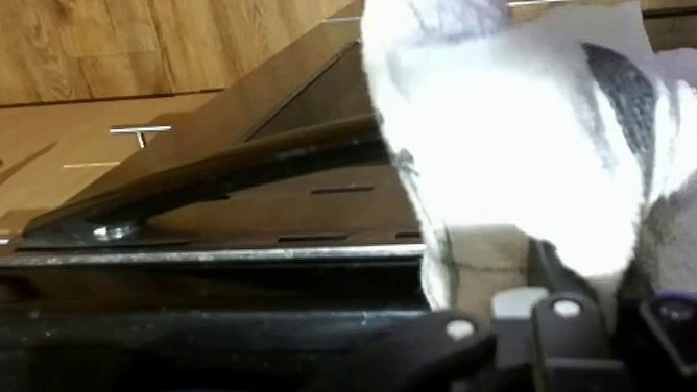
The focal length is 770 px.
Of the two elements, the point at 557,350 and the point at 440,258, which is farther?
the point at 440,258

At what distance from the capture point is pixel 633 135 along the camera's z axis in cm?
14.8

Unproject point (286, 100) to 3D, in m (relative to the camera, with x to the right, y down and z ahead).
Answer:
(-0.049, -0.078, 0.632)

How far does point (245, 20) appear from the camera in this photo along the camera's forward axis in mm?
1279

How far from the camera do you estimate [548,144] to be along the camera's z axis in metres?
0.149

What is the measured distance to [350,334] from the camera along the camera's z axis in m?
0.336

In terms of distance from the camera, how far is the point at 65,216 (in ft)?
1.471

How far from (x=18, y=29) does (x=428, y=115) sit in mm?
1362

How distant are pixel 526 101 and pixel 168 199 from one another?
307 mm

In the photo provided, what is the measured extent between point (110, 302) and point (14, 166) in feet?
2.267

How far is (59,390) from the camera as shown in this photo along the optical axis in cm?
39.7

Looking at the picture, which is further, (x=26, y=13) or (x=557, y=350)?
(x=26, y=13)

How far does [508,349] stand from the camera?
12.3 cm

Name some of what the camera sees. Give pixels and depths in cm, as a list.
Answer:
- oven handle (253, 167): 40.3 cm
- towel (513, 128): 15.2 cm

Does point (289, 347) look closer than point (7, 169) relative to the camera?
Yes

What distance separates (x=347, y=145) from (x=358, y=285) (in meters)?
0.073

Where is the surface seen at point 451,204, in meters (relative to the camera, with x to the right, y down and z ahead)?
(0.022, 0.002, 0.165)

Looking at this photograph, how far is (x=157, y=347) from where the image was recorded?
0.367 m
